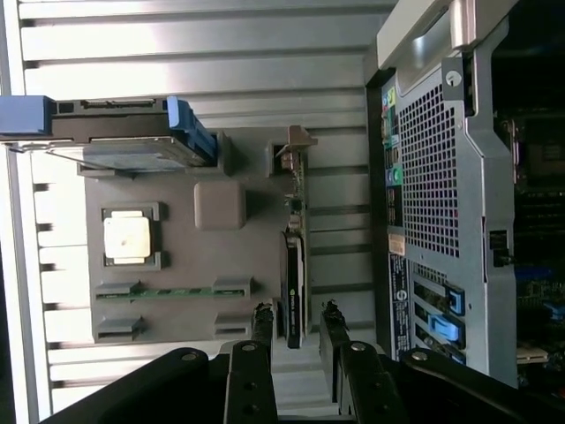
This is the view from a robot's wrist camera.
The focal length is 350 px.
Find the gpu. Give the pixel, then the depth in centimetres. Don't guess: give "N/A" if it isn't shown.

293,265, 27 cm

